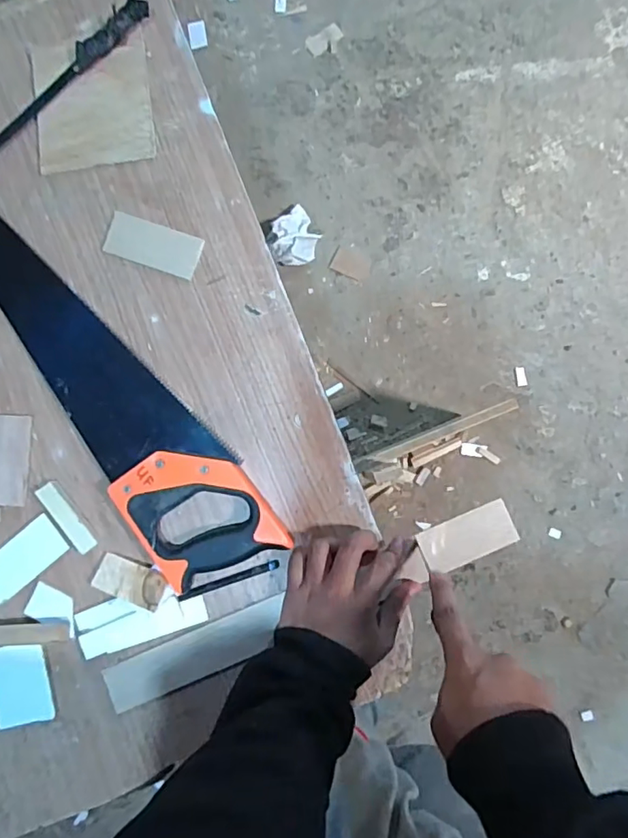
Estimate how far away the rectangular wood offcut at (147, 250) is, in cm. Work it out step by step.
Opposite edges: (107, 231), (199, 261)
True size ≈ 9.6 cm
Size in the image = √((199 - 107)² + (261 - 231)²) = 97 px
Focal length ≈ 540 px
Depth = focal length × true size / size in the image = 540 × 9.6 / 97 = 53.4 cm
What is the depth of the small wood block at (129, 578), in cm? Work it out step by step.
Opposite edges: (97, 569), (164, 595)
True size ≈ 6.8 cm
Size in the image = √((164 - 97)² + (595 - 569)²) = 72 px
Depth = focal length × true size / size in the image = 540 × 6.8 / 72 = 51.0 cm
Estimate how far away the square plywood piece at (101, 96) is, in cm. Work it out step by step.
Opposite edges: (70, 41), (88, 169)
True size ≈ 13.2 cm
Size in the image = √((88 - 70)² + (169 - 41)²) = 129 px
Depth = focal length × true size / size in the image = 540 × 13.2 / 129 = 55.3 cm
